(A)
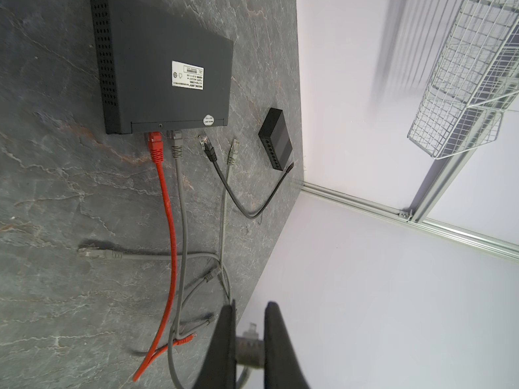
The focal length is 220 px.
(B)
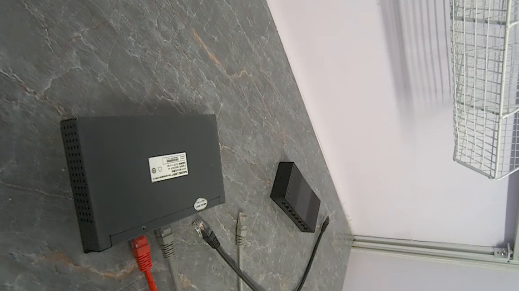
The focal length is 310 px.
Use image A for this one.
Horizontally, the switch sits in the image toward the left.
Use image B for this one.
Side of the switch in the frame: left.
